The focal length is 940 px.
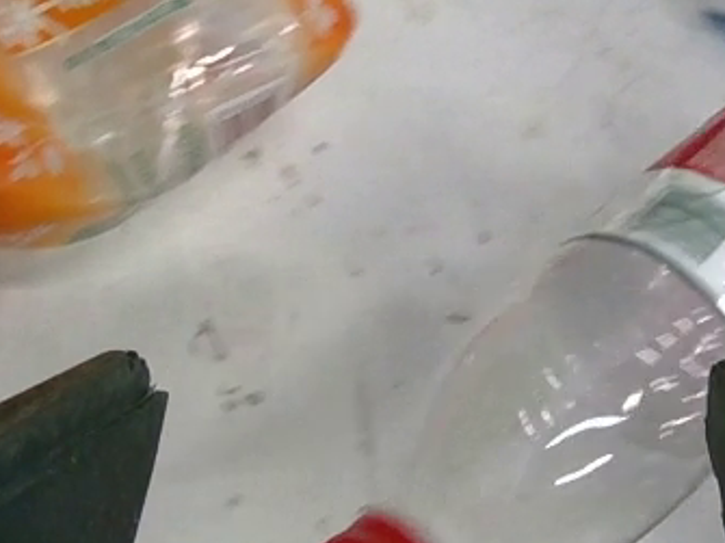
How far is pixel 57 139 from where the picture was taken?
0.801 ft

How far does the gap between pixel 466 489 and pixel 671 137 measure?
43.4cm

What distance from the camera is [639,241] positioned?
220mm

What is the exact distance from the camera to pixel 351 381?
0.35 m

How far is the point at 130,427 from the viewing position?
0.14 metres

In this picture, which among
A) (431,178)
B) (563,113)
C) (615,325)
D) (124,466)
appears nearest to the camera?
(124,466)

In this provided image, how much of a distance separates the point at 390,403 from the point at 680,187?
16.1 cm

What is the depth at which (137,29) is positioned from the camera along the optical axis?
259 millimetres

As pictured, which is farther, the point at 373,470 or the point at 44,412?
the point at 373,470

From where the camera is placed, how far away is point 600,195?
0.49 m

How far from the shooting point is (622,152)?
52.0 centimetres

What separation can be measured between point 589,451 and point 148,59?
0.513 feet

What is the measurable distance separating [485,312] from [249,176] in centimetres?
12.8

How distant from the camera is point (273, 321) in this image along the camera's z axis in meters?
0.33

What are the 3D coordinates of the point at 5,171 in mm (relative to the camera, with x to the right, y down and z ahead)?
(-83, -23, 230)

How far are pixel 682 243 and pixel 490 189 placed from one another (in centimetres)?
21.5

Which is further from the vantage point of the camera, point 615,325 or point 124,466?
point 615,325

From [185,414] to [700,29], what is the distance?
0.48 metres

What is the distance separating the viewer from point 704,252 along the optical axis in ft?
0.72

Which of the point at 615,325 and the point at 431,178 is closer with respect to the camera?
the point at 615,325

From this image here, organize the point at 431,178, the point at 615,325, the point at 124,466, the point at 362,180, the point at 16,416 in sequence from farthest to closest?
the point at 431,178 → the point at 362,180 → the point at 615,325 → the point at 124,466 → the point at 16,416

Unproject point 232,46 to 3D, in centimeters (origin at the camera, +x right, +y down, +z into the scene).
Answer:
(-3.6, -6.4, 27.0)

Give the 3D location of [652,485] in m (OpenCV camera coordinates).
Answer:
(0.063, 0.046, 0.197)
